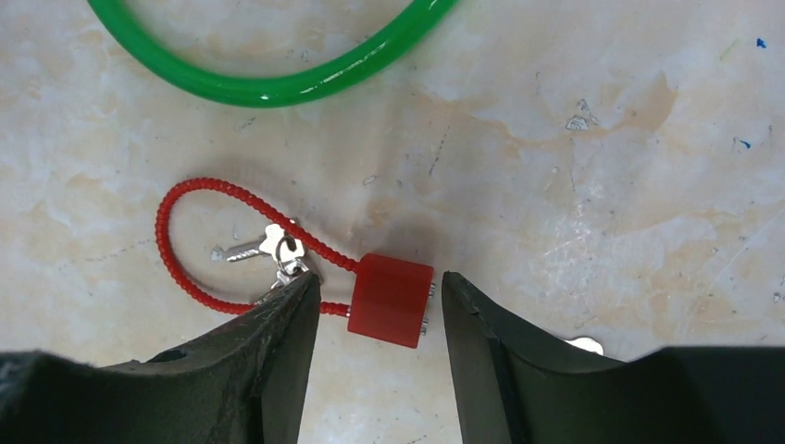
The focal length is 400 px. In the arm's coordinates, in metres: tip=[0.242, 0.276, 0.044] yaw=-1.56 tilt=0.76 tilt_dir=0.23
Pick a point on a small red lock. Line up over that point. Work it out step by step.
Small red lock: at (393, 279)
Where the gripper would land: (391, 268)
Offset right in the picture ≈ 0.001 m
Offset up in the picture ≈ -0.005 m
Picture right, in the arm's axes = (cos(yaw), sin(yaw)) = (cos(-1.56), sin(-1.56)) = (0.011, -1.000)
Picture up, in the arm's axes = (-sin(yaw), cos(yaw)) = (1.000, 0.011)
Move = offset right × picture right + offset up × picture up = 0.001 × (0.011, -1.000) + (-0.005) × (1.000, 0.011) = (-0.005, -0.001) m
Goal = tip + move = (0.242, 0.276) + (-0.005, -0.001) = (0.237, 0.275) m
Length of the move = √((-0.005)² + (-0.001)²) = 0.005 m
Lined up before moving (within 0.02 m)? 0.005 < 0.02, so yes
